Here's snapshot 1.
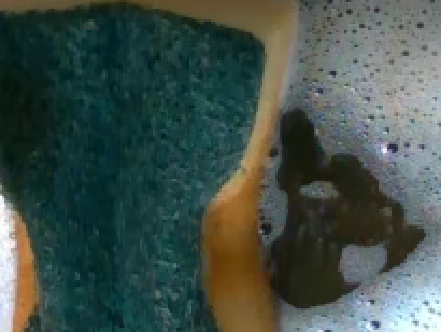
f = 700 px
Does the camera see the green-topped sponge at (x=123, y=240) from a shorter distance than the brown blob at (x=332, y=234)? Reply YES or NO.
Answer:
YES.
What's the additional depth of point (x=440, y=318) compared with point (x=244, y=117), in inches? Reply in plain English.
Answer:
1.9 in, approximately.
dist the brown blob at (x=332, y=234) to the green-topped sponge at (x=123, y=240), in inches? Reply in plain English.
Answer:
~1.9 in
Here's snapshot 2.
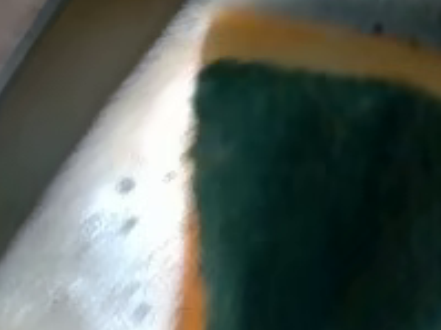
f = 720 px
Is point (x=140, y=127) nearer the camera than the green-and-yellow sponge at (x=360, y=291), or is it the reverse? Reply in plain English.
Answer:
The green-and-yellow sponge at (x=360, y=291) is closer to the camera.
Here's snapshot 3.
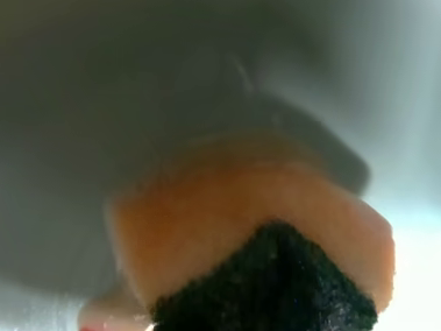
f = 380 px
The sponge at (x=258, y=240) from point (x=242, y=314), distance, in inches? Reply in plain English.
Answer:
Straight line: 0.6 in.
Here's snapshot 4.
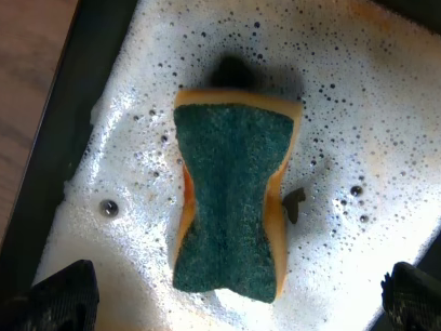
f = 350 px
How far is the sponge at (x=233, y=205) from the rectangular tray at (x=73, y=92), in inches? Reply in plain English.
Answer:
Around 3.4 in.
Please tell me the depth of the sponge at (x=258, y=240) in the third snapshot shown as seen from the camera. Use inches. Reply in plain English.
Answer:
It's roughly 3.0 in from the lens.
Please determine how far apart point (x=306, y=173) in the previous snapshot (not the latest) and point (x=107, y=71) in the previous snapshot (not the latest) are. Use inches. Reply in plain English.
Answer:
Approximately 1.7 in.
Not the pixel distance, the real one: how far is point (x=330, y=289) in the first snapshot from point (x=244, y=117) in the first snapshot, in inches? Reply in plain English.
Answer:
Roughly 2.4 in.
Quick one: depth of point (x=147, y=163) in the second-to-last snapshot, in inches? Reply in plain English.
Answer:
Somewhere near 3.0 in.
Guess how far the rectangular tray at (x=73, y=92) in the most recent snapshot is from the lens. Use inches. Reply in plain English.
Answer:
Looks like 6.2 in.
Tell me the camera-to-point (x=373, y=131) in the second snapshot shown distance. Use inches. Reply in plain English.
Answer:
I'd say 3.5 in.
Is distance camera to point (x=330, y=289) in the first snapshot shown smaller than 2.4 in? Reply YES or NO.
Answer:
NO.
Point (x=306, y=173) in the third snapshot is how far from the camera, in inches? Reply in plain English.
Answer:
Estimated at 3.2 in.
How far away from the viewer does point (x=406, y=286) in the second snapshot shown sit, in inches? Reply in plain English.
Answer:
Close to 3.6 in.
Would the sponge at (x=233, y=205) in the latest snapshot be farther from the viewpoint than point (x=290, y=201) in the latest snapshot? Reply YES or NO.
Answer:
NO.
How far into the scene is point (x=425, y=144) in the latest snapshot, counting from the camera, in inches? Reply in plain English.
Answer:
6.2 in or so.
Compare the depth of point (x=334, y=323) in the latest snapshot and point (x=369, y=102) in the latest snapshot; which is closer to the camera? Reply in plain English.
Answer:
Point (x=369, y=102) in the latest snapshot is closer to the camera.
